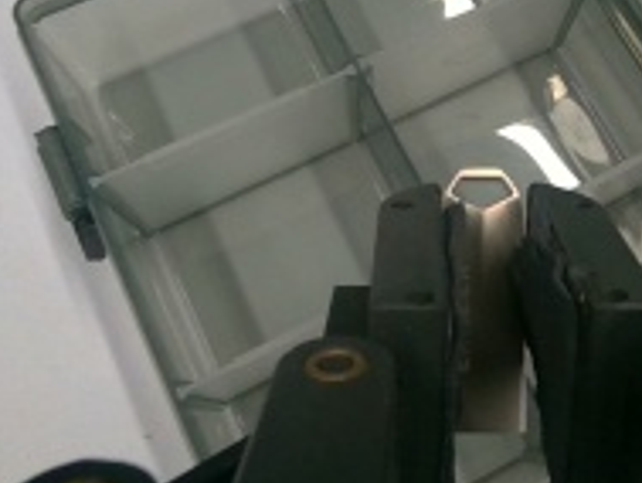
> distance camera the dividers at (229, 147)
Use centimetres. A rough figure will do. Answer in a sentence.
From where the picture was taken, the dividers at (229, 147) is about 17 cm away.
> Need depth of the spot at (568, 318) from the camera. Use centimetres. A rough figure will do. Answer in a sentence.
Relative to the camera, the spot at (568, 318) sits at a depth of 8 cm.
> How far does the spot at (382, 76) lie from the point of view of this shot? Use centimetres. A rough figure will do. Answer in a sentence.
The distance from the camera to the spot at (382, 76) is 17 cm.
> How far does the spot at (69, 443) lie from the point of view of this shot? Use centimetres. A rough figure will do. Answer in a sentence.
Looking through the camera, the spot at (69, 443) is about 19 cm away.
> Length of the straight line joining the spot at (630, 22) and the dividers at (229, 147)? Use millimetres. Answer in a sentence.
Measured in 3D, the distance from the spot at (630, 22) to the dividers at (229, 147) is 99 mm.
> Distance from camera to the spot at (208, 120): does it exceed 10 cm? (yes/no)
Yes.
